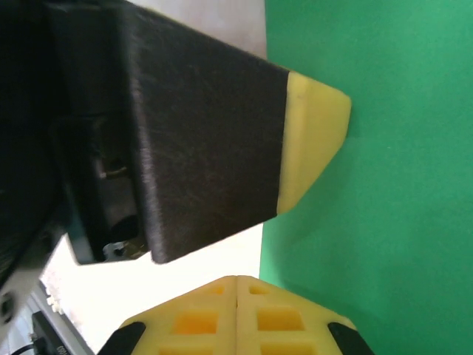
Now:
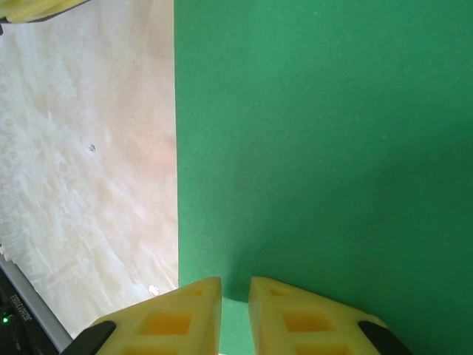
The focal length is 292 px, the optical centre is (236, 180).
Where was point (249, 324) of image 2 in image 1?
out of view
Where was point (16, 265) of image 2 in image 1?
[67, 321]
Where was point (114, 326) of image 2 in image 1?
on the gripper
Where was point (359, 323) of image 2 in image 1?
on the gripper
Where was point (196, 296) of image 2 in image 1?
on the gripper
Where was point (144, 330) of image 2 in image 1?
on the gripper
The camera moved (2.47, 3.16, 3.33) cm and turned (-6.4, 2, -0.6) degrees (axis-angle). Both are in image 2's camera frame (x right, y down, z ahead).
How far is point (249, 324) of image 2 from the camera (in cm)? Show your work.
In image 1: out of view, so can't triangulate
Depth ~ 9.6 cm
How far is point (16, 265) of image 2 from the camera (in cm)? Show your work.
In image 1: (67, 321)
Lens distortion: small
With the camera's turn undone = (67, 321) rotated by (6.4, -2, 0.6) degrees = (60, 283)
Parallax in x = 60 - 16 = 44 px
Pixels from centre = 60 - 236 = -176 px
Depth = (focal length * move right - pixels from centre * move ahead) / parallax = (292 * 2.47 - (-176) * 3.33) / 44 = (721.24 - (-586.08)) / 44 = 1307.32 / 44 = 29.7 cm
